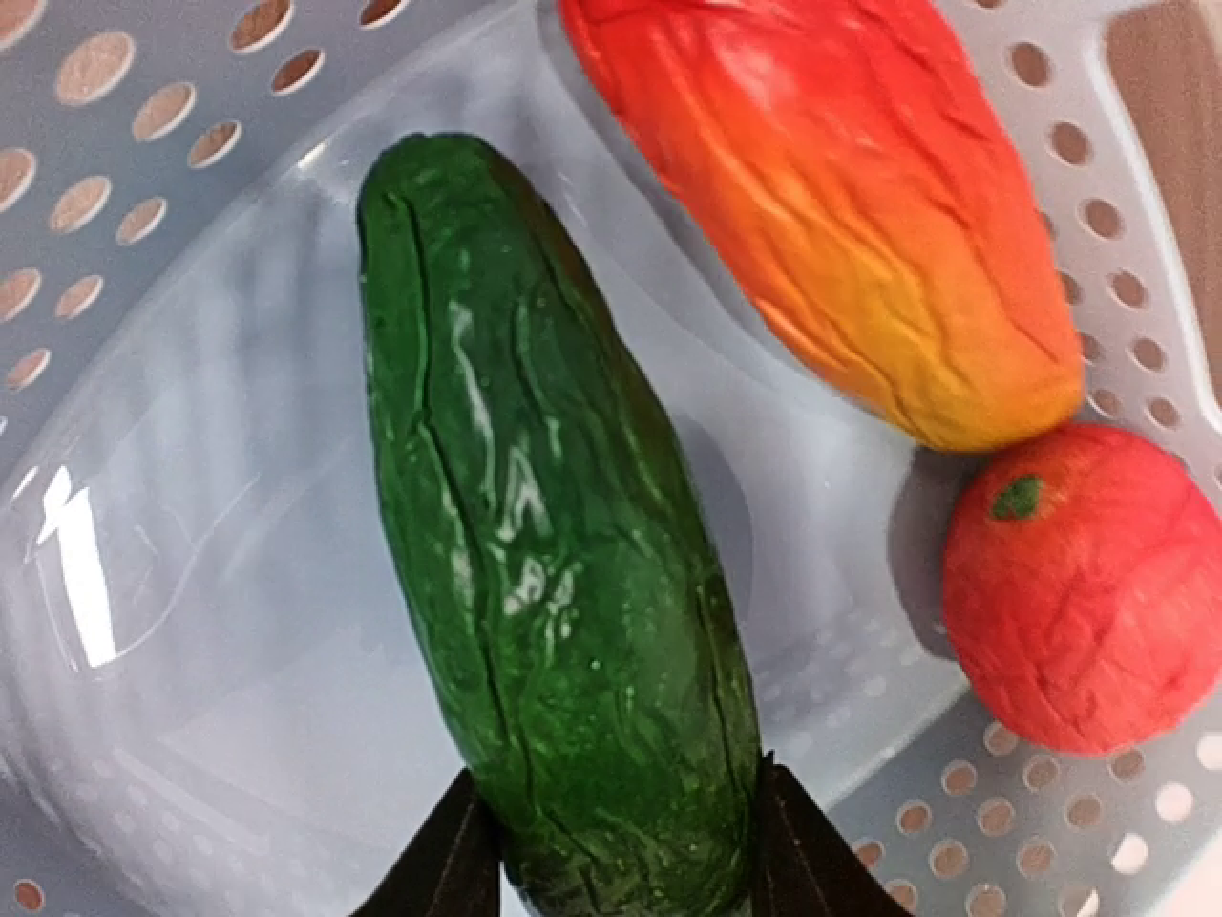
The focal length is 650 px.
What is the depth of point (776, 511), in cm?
12.4
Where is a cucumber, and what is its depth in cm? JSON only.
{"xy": [558, 568], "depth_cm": 6.3}
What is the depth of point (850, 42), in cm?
6.5
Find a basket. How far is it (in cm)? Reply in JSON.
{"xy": [226, 744], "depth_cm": 10.9}
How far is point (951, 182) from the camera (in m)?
0.070
